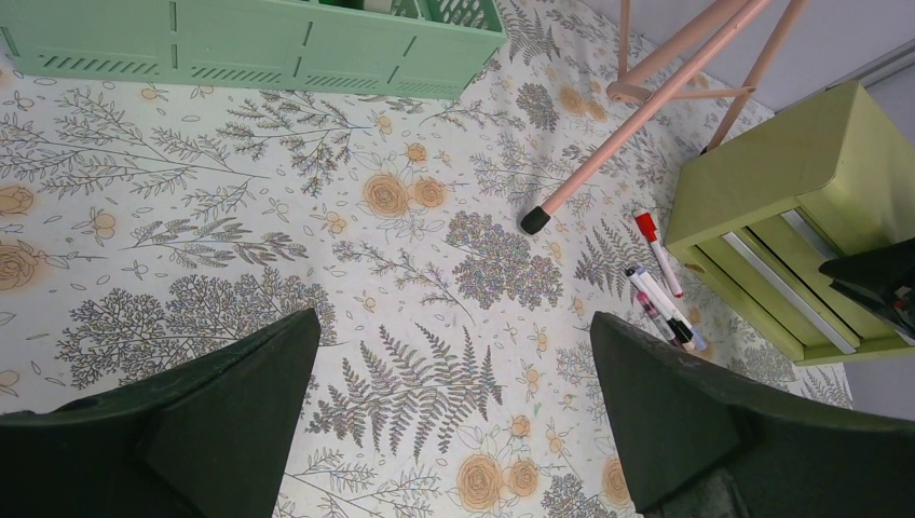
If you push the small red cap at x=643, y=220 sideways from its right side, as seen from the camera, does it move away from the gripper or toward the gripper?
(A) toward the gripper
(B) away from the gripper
A
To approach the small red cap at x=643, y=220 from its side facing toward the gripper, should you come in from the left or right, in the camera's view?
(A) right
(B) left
B
